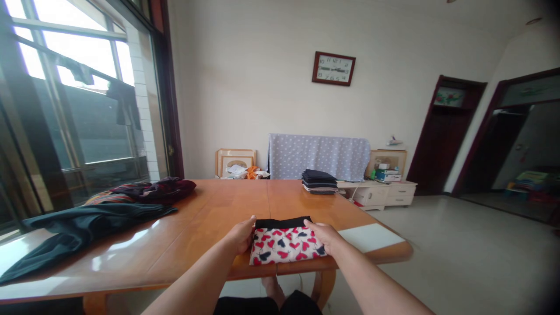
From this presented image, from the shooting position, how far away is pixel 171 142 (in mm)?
1436

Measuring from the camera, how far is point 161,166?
1.53 metres

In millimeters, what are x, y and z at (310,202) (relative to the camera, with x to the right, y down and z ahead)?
(153, 290, 743)

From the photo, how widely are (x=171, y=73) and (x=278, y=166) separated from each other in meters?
1.53

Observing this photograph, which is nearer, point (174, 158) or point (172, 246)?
point (172, 246)

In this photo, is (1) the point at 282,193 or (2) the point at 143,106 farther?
(2) the point at 143,106

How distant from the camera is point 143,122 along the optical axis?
1389 mm

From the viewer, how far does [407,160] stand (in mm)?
2337

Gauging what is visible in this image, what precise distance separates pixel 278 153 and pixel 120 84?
253.0cm

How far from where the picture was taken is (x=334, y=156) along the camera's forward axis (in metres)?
1.79

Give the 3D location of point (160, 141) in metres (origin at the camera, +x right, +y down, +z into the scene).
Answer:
(-1.205, -0.271, 1.393)

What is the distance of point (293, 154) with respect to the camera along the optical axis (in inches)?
65.79

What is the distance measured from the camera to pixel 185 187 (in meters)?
0.77

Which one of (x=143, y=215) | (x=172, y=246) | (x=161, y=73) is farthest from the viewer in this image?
(x=161, y=73)

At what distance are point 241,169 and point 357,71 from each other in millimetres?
2160

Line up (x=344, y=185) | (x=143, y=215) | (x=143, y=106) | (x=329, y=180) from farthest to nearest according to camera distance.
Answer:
(x=344, y=185), (x=143, y=106), (x=329, y=180), (x=143, y=215)

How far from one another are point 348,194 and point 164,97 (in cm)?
273.7

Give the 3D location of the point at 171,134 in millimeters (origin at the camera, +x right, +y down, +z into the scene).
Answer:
(-1113, -370, 1416)

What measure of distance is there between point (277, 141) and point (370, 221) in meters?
1.26

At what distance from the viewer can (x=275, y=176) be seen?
173.9 cm

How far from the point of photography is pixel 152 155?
1517mm

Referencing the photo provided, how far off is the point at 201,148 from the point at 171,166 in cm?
41.6
